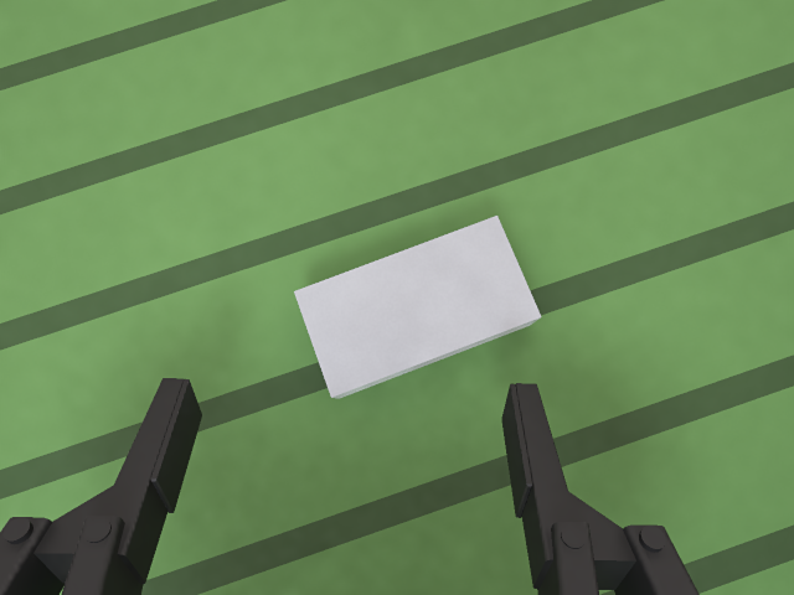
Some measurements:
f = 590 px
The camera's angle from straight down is 11°.
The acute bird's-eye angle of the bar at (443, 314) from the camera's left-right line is 21°.
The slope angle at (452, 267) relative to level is 0°.
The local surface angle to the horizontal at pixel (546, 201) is 0°.
